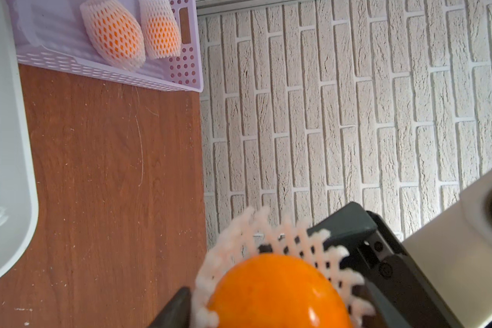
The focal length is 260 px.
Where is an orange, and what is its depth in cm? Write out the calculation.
Location: (279, 307)
Edges: (215, 311), (347, 311)
Size in the image = 347 − 215 = 132 px
Real size ≈ 4.0 cm
Depth = focal length × real size ÷ size in the image = 260 × 4.0 ÷ 132 = 7.9 cm
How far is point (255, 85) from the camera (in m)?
0.718
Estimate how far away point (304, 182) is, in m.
0.694
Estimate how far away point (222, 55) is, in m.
0.735
